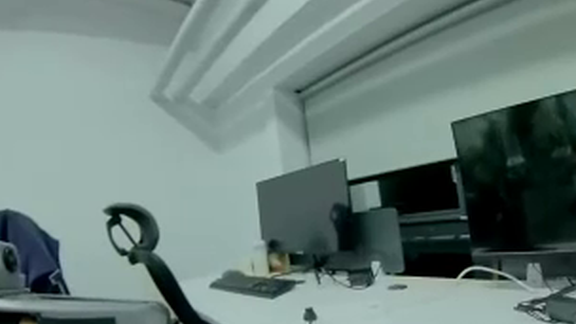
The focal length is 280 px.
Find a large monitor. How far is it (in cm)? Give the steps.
Position in the image: (304, 205)
Opposite edges: (304, 169), (304, 252)
Span in pixels = 252 - 169 = 83 px
Actual span ≈ 35.3 cm
Depth = focal length × actual span / span in pixels = 280 × 35.3 / 83 = 119.1 cm
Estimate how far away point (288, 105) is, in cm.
165.5
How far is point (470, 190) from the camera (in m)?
0.66
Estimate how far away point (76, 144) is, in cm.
149.3
